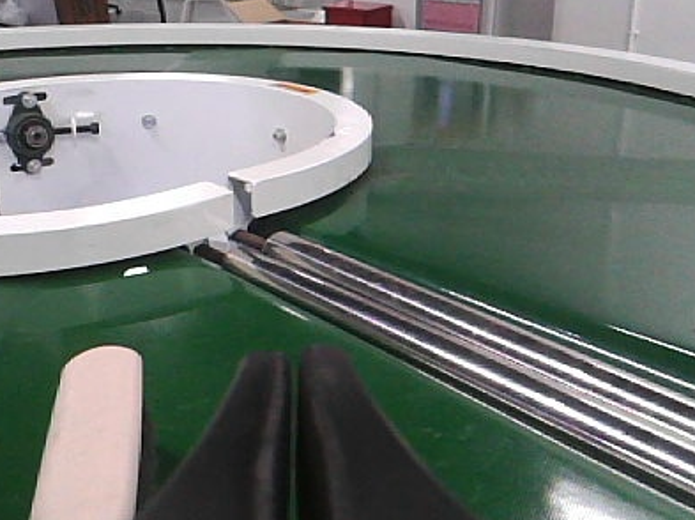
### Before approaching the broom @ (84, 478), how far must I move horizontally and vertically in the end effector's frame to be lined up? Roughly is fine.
Left: 0.07 m / down: 0.14 m.

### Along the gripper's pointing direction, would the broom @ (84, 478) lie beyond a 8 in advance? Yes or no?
No.

